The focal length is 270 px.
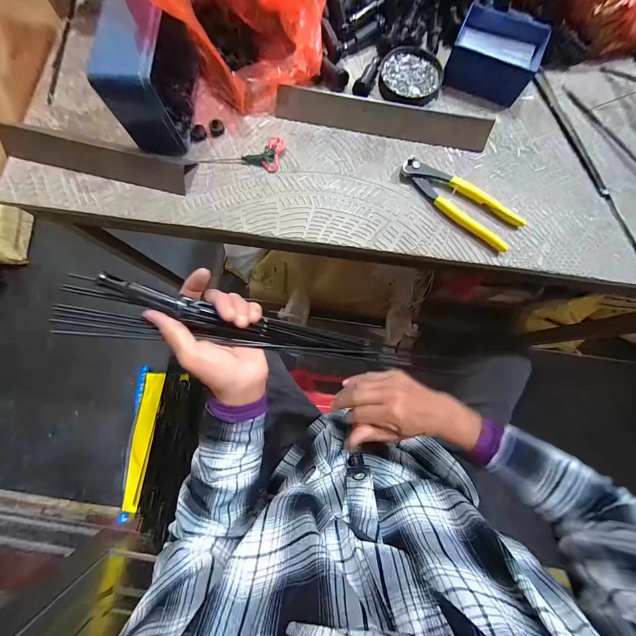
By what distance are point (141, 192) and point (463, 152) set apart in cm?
43.5

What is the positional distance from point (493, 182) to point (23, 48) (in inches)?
25.99

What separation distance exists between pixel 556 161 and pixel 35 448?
185.8 centimetres

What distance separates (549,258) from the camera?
34.2 centimetres

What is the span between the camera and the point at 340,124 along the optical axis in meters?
0.40

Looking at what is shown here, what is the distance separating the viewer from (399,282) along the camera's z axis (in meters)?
0.95

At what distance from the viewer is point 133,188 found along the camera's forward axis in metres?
0.36

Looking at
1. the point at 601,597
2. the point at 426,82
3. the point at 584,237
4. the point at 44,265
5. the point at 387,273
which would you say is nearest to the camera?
the point at 601,597

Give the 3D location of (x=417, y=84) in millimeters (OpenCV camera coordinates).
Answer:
(142, -333, 386)

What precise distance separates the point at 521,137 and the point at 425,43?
0.21 metres

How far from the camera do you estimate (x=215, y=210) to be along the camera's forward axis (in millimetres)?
347

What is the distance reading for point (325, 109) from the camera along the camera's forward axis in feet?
1.26

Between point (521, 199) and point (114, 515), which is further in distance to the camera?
point (114, 515)

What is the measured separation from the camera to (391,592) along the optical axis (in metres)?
0.17

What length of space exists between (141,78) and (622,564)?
60.7cm

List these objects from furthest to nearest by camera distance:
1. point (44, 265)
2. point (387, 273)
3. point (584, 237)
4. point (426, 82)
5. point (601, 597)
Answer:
point (44, 265), point (387, 273), point (426, 82), point (584, 237), point (601, 597)

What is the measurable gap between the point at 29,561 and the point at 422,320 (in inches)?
81.23

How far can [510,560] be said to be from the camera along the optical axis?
0.644 feet

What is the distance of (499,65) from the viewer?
37.6cm

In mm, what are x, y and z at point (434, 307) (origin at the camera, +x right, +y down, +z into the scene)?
(446, -41, 1039)

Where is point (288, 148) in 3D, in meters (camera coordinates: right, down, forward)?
(-0.039, -0.229, 0.367)

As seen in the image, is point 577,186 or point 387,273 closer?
point 577,186

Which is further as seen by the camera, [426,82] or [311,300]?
[311,300]
